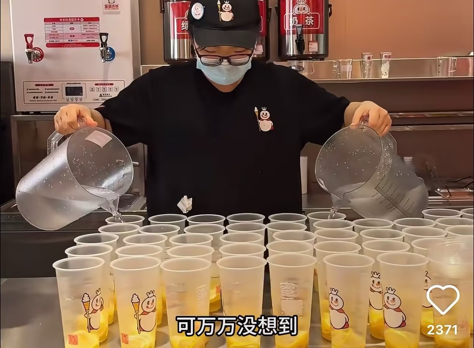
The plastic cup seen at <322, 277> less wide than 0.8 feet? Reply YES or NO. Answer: YES
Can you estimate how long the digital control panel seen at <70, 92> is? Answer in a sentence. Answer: The span of the digital control panel seen at <70, 92> along its longest direction is 1.2 feet.
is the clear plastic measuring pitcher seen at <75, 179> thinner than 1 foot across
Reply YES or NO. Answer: YES
